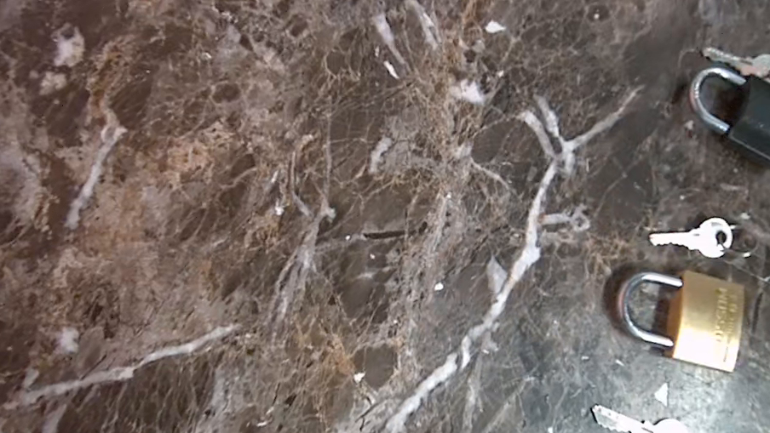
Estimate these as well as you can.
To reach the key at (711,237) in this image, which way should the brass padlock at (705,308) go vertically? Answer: up
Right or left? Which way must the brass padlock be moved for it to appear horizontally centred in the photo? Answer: left
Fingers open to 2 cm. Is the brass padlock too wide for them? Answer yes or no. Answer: yes
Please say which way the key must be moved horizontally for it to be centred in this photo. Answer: left
